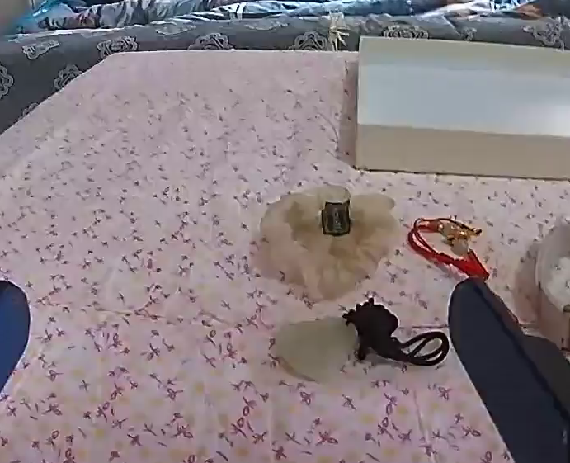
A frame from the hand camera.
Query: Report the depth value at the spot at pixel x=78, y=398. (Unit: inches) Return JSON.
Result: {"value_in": 7.7}
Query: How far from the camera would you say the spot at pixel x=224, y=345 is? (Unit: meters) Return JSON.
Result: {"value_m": 0.225}
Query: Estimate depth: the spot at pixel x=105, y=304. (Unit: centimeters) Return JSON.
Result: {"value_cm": 24.4}
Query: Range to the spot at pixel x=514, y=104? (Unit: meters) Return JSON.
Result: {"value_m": 0.442}
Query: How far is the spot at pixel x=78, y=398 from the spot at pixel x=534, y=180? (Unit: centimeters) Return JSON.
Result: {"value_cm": 31.0}
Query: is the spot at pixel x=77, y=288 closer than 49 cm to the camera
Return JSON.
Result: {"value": true}
